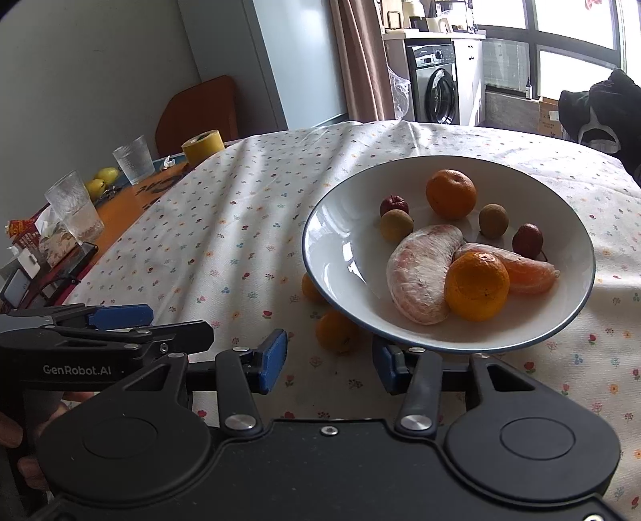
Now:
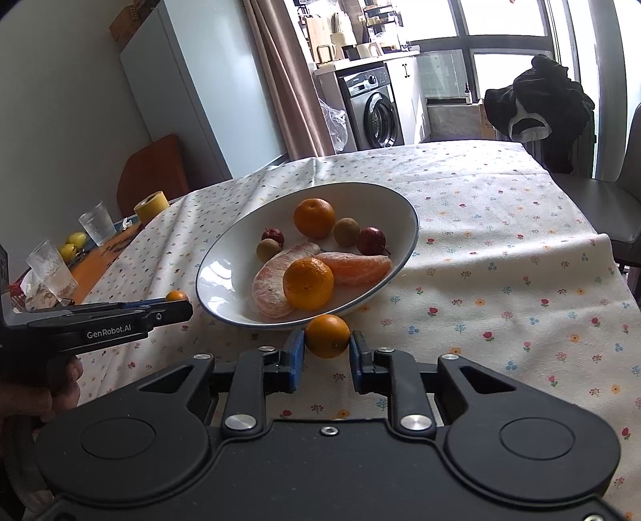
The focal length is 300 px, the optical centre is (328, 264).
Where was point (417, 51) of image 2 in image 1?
[483, 35]
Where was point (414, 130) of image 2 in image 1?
[471, 113]
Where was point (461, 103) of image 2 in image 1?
[520, 96]
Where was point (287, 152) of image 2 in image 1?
[348, 112]
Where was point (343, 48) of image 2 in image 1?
[411, 19]
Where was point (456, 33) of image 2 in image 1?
[525, 26]
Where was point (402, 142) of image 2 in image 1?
[457, 123]
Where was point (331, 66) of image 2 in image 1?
[400, 33]
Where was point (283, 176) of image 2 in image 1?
[374, 135]
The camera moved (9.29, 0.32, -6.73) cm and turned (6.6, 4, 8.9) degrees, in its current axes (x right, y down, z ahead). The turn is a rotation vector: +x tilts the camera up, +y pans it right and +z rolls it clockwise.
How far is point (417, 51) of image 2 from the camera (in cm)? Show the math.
Same point in image 1: (483, 35)
Lens distortion: too large to triangulate
Depth by eye ≈ 205.8 cm
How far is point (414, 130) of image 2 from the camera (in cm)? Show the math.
Same point in image 1: (471, 113)
Lens distortion: too large to triangulate
Depth by eye ≈ 226.1 cm
